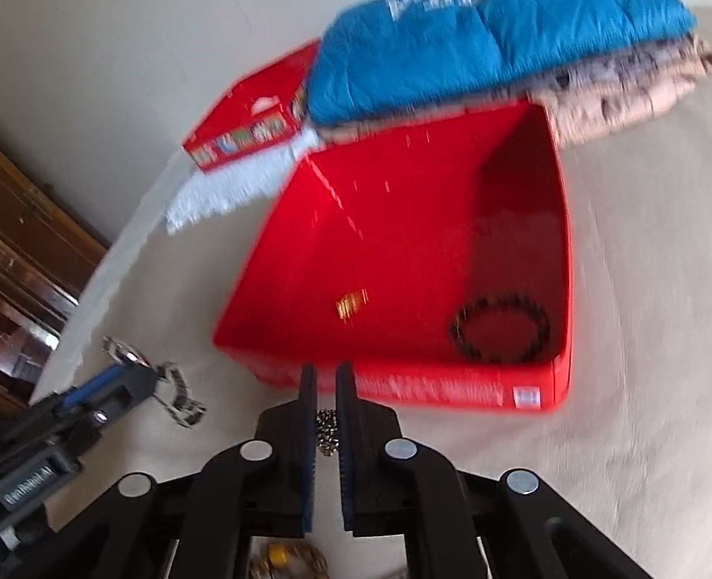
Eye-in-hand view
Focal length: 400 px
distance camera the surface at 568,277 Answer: 0.183 m.
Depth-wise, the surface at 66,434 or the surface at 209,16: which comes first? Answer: The surface at 66,434.
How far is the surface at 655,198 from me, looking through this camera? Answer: 0.241 m.
